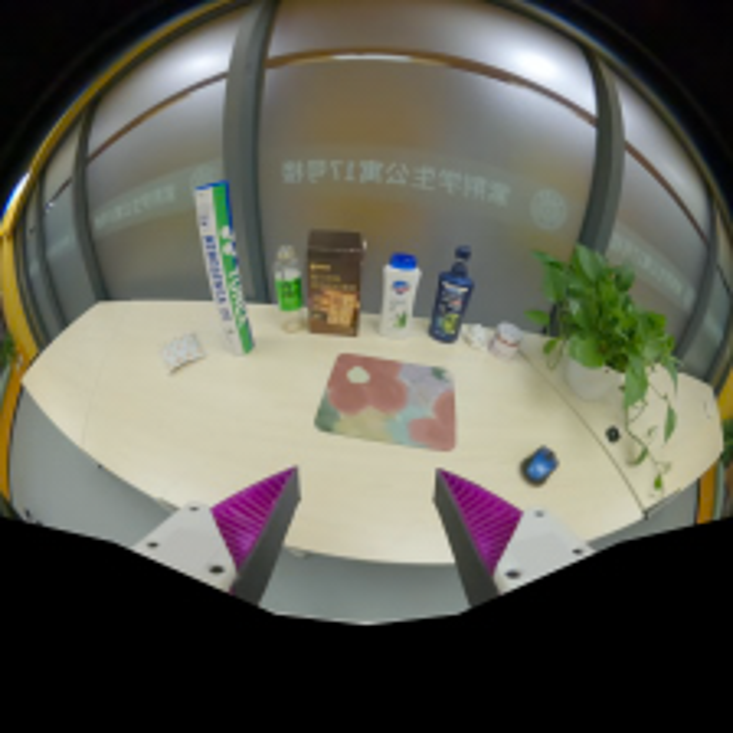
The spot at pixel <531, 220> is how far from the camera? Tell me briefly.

Somewhere near 61.2 cm.

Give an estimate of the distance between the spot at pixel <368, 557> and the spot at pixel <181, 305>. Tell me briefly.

~88.7 cm

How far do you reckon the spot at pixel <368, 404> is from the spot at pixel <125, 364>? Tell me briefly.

Somewhere around 67.4 cm.

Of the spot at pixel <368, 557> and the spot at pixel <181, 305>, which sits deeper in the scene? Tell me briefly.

The spot at pixel <181, 305>, I'd say.

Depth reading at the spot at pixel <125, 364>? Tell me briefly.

Approximately 57.6 cm.

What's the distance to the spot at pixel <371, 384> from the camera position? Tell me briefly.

The spot at pixel <371, 384> sits about 58.0 cm away.

